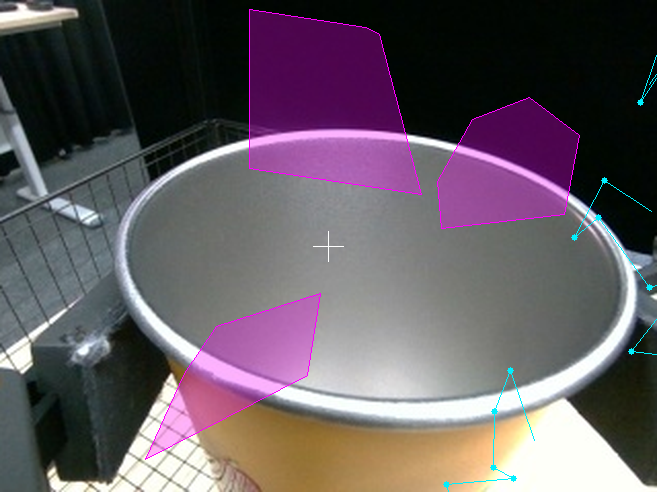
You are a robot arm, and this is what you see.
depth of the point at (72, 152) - 227 cm.
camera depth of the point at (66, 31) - 206 cm.
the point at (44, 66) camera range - 203 cm.
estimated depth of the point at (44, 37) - 200 cm.
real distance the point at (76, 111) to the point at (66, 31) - 37 cm.
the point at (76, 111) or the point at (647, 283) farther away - The point at (76, 111).
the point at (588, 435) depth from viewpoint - 30 cm.
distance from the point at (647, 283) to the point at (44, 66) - 247 cm.
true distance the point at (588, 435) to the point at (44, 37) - 250 cm.
